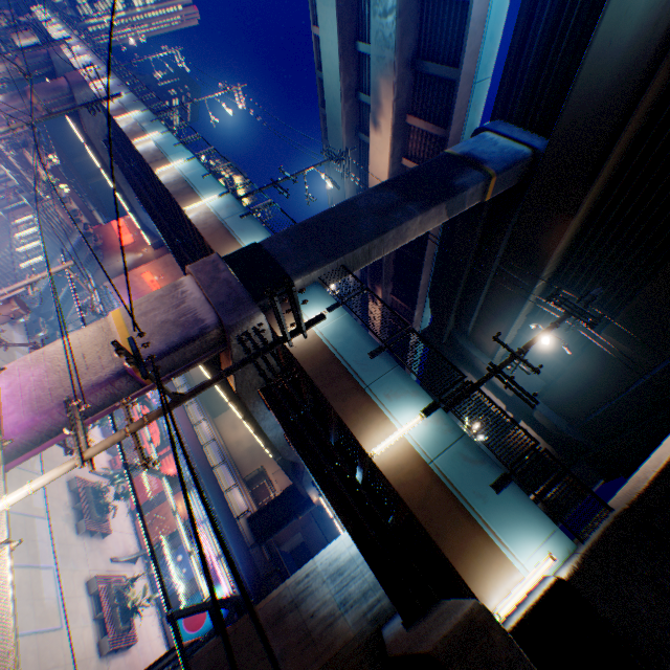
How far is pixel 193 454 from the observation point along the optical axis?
3059 cm

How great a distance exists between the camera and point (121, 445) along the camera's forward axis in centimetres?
1756

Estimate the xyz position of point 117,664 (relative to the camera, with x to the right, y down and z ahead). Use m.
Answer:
(-11.94, 18.09, 18.41)

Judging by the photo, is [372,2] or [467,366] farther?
[467,366]

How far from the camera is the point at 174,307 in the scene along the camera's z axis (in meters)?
12.1

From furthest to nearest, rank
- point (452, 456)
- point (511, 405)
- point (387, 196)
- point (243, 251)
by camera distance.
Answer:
1. point (511, 405)
2. point (387, 196)
3. point (243, 251)
4. point (452, 456)

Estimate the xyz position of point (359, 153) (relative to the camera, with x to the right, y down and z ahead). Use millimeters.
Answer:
(2038, -15046, 27750)

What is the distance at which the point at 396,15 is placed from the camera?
17.0 m

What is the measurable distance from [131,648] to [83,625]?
409cm

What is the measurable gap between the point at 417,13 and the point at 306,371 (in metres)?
19.8

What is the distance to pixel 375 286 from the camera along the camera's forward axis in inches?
1339

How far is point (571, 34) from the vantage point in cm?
1404

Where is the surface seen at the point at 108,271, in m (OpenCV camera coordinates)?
(-27.38, -7.65, 40.47)

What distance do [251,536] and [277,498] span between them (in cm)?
447

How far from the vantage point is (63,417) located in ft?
34.1

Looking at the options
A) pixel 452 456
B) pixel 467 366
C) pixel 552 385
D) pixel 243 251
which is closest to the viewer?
pixel 452 456

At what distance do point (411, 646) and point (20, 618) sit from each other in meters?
18.3

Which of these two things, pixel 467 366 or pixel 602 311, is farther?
pixel 467 366

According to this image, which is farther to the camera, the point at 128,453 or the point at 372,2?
the point at 128,453

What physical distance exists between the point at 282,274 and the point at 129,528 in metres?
26.9

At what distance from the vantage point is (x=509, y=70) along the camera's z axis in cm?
1653

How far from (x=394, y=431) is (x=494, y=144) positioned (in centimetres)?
1577

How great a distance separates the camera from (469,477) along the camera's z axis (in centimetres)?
866
